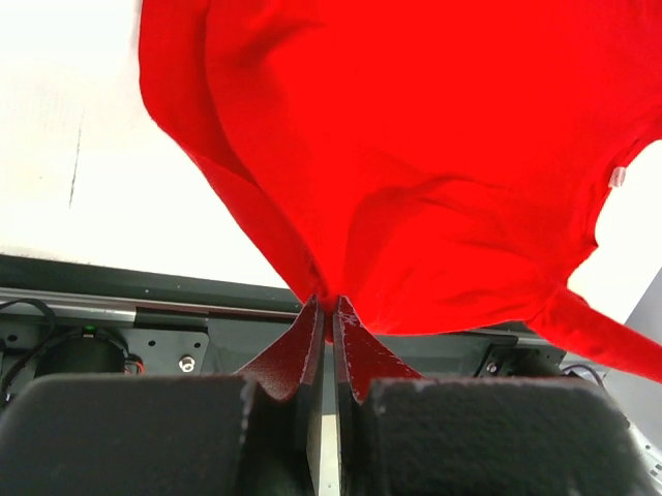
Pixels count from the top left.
Q1. From where the camera is, is pixel [157, 367] the more distant one compared to pixel [605, 125]? Reply YES or NO.
A1. NO

Q2. From where the camera is, is pixel [141, 330] the more distant one compared to pixel [16, 110]? Reply YES or NO.
A2. YES

Q3. From where the camera is, is pixel [607, 131] the more distant one compared to pixel [120, 219]? Reply YES or NO.
A3. YES

Q4. What's the distance from my viewpoint to pixel [93, 317]?
A4. Measured from the camera, pixel [93, 317] is 0.332 metres away.

